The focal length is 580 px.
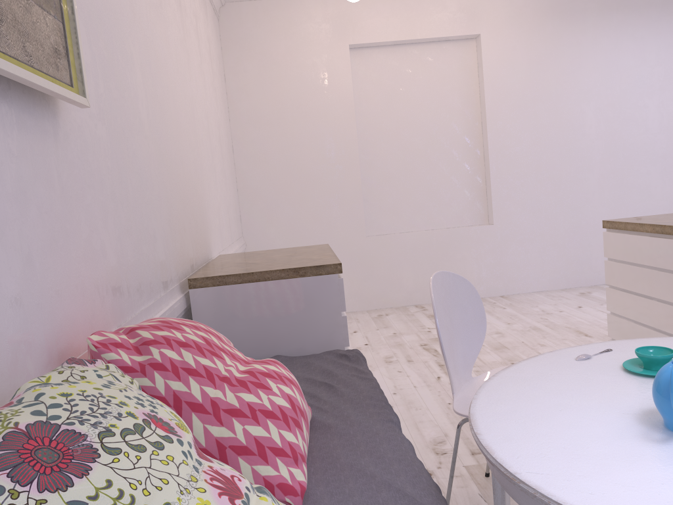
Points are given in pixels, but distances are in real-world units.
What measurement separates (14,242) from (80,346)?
1.16 feet

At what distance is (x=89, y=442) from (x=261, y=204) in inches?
188

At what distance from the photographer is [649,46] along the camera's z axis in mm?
5532

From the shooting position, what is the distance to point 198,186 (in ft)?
10.6

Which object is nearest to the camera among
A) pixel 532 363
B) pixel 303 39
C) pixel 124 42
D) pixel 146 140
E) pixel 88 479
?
pixel 88 479

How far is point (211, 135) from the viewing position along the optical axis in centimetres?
402

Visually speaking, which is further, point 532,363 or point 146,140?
point 146,140

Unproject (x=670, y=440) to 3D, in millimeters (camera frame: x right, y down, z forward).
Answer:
(615, 346, 1075)

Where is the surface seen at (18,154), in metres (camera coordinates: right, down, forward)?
(-0.62, -0.19, 1.14)

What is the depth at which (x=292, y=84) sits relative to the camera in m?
5.33

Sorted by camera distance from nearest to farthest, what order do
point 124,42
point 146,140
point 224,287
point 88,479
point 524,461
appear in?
point 88,479 < point 524,461 < point 124,42 < point 146,140 < point 224,287

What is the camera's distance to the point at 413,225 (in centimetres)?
567

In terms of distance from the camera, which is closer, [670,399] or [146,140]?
[670,399]

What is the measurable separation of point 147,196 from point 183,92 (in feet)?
3.83

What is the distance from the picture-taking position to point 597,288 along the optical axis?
18.2 ft

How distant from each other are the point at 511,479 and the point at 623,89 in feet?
18.1

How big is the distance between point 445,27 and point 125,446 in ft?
17.6

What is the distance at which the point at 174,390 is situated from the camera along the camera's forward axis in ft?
3.93

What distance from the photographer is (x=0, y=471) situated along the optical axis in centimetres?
61

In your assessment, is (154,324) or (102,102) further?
(102,102)

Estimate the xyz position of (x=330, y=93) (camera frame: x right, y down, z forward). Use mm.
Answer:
(-57, -1461, 5366)

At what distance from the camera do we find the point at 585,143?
5578mm

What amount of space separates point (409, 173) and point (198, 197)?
9.46 ft
